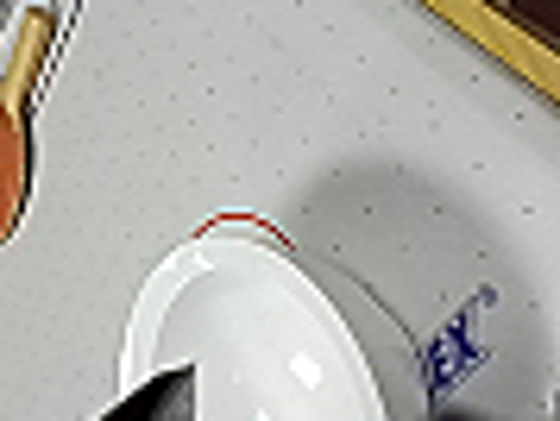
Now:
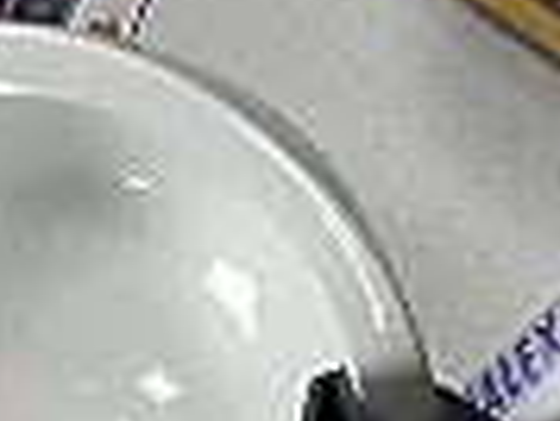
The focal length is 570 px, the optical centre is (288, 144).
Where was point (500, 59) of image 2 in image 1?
[422, 45]
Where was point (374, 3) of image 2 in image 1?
out of view
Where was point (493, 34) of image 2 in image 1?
[416, 19]
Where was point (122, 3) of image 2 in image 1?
out of view
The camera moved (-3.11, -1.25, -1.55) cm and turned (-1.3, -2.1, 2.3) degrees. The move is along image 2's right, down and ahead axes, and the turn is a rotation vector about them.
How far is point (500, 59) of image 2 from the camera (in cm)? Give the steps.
In image 1: (422, 45)
Lens distortion: small
Without the rotation = (422, 45) rotated by (1.3, 2.1, -2.3) degrees = (440, 25)
Shift in x = 440 - 500 = -60 px
Pixels from centre = 440 - 288 = 152 px
Depth = (focal length · move right - pixels from centre · move ahead) / shift = (570 · (-3.11) - 152 · (-1.55)) / (-60) = (-1772.7 - (-235.6)) / (-60) = -1537.1 / (-60) = 25.6 cm
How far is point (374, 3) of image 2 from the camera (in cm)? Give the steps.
In image 1: out of view, so can't triangulate
Depth ≈ 30.7 cm
